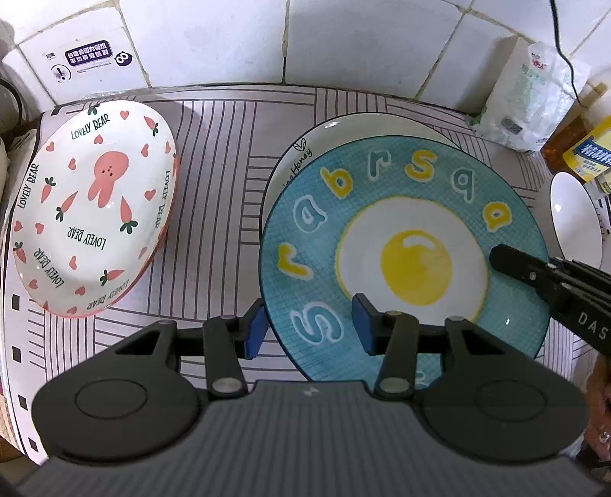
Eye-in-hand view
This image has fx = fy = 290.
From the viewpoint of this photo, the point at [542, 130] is 0.213 m away.
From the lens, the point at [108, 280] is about 0.185 m away.
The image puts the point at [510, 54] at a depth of 0.180 m.
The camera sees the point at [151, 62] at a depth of 0.215 m.
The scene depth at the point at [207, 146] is 0.231 m.
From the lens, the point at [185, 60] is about 0.222 m away.
